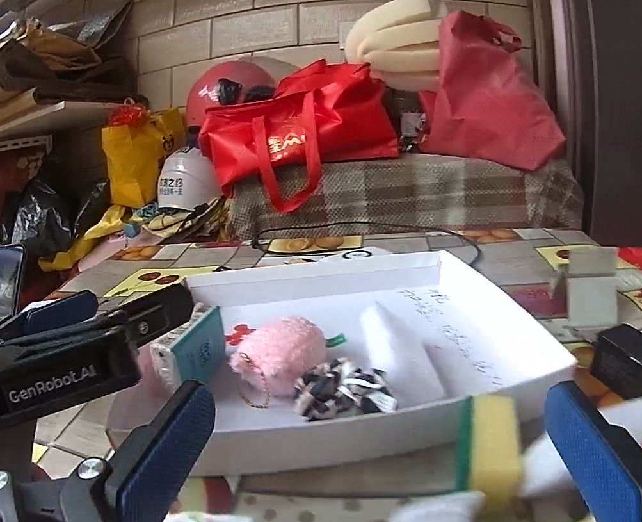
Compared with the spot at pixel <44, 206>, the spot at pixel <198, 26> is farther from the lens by 0.13 m.
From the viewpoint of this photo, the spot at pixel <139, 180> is 0.92 m away.
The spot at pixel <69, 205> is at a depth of 0.94 m.
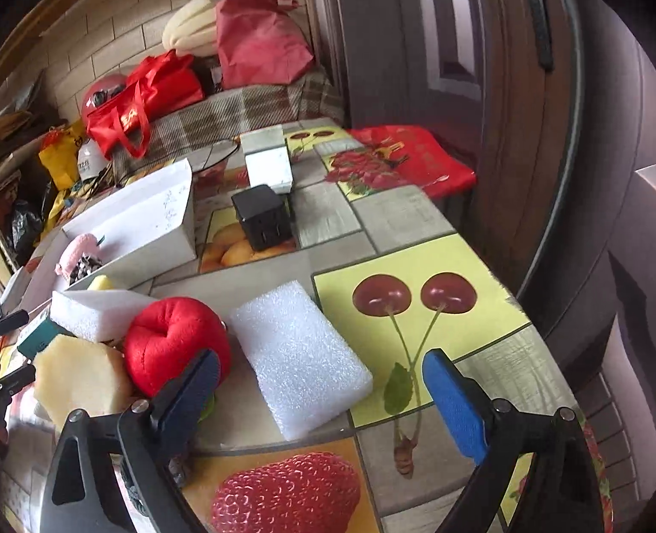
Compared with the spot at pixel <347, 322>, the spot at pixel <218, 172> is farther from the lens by 0.25 m.
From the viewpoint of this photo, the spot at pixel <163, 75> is 0.48 m away.
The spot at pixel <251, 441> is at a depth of 0.11 m.
